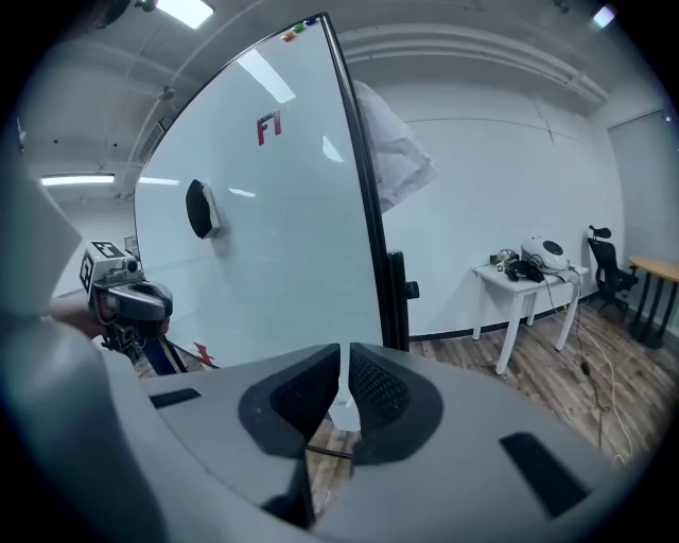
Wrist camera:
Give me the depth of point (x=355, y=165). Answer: ~7.8 in.
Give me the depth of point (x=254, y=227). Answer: ~10.2 in.
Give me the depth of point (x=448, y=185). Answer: ~47.4 in.
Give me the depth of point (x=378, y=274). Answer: ~8.7 in.
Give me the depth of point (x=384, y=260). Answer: ~8.4 in.
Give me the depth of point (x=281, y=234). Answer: ~9.8 in.
